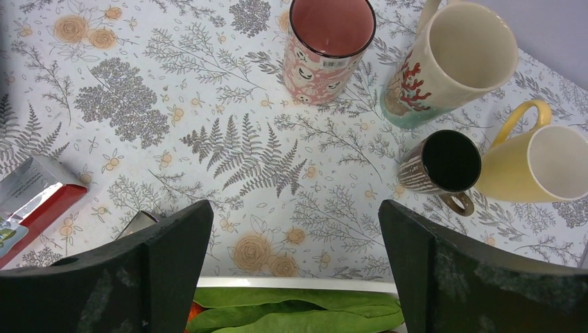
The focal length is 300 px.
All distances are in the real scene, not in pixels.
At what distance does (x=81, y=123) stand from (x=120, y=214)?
0.12 m

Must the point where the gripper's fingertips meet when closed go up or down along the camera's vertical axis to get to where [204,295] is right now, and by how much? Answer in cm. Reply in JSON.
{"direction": "down", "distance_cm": 9.8}

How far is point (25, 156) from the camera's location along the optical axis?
34.6 cm

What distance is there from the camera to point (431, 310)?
9.4 cm

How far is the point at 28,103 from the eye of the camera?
358 millimetres

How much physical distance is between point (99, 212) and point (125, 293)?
325 millimetres

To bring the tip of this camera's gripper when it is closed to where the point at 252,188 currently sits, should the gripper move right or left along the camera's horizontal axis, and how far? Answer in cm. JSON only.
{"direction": "left", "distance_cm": 5.4}

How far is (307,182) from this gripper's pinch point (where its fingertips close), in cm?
22.8

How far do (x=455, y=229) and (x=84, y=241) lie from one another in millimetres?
449

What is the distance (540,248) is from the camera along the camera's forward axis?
394 millimetres

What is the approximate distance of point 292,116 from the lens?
1.285ft

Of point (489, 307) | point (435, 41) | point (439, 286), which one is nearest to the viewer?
point (489, 307)

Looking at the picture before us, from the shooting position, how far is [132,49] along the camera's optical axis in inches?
15.17

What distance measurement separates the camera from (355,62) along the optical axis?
0.30 m

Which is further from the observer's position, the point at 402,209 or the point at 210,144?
the point at 210,144

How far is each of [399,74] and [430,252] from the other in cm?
29.0

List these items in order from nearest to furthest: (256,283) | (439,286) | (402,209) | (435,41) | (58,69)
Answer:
(439,286) < (402,209) < (256,283) < (435,41) < (58,69)

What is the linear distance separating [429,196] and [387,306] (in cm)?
15.2

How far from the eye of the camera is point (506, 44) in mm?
289

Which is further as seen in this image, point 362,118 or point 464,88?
point 362,118

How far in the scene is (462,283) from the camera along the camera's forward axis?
0.08m

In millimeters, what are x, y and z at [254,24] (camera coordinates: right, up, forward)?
(-58, 200, 411)

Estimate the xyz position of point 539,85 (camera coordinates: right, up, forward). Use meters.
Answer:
(0.364, 0.126, 0.444)

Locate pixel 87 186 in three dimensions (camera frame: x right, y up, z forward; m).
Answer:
(-0.245, -0.019, 0.347)

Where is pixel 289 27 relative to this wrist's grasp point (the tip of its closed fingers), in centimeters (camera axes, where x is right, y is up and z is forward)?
(-0.6, 15.6, 13.9)

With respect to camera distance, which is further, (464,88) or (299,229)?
(299,229)

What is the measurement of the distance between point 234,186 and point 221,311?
14.3cm
